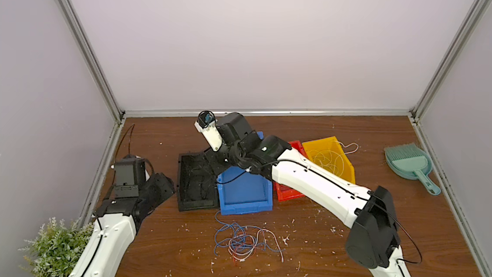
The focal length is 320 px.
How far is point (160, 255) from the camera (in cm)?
89.1
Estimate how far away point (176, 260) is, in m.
0.883
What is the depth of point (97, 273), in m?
0.464
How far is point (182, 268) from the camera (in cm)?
87.0
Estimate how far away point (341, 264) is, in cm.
86.7
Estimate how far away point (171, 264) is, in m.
0.879
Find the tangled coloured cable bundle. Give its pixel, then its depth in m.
(240, 241), 0.886 m
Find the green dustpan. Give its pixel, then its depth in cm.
(402, 159), 108.4 cm
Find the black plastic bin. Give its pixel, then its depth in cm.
(197, 178), 103.8 cm
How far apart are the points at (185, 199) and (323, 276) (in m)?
0.465
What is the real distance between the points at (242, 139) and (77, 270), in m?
0.362
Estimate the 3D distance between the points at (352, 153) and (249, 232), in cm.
40.5
